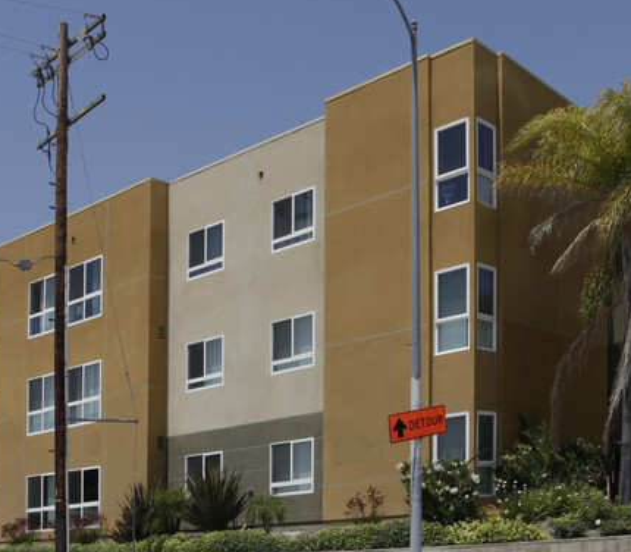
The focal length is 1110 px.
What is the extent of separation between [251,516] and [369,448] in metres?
3.84

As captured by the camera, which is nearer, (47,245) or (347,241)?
(347,241)

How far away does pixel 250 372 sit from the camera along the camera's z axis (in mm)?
29570

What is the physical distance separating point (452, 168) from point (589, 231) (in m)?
3.76

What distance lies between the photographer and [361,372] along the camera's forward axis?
26.2 metres

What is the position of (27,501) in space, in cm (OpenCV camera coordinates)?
(-977, 762, 3658)

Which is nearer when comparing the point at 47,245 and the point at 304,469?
the point at 304,469

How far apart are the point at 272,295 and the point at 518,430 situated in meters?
7.74

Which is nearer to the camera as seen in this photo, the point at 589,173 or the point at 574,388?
the point at 589,173

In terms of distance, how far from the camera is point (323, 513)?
26.4m

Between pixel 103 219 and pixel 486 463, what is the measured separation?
16.1m

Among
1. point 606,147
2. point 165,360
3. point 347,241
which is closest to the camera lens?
point 606,147

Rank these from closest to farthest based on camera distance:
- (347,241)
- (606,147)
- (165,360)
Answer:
(606,147) < (347,241) < (165,360)

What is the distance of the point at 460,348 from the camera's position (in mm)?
24351

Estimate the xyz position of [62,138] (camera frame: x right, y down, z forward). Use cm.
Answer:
(-633, -341, 2773)

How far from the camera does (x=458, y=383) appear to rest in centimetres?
2420

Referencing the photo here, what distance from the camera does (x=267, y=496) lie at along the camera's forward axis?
27729 millimetres

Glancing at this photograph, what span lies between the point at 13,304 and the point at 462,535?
22.4m

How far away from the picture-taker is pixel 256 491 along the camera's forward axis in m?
28.7

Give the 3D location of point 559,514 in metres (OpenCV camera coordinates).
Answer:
(4.77, 4.67, 21.63)

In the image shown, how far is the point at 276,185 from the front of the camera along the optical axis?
98.3ft

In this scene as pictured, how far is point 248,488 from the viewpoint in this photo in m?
28.9

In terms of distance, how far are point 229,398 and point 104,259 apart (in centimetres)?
737
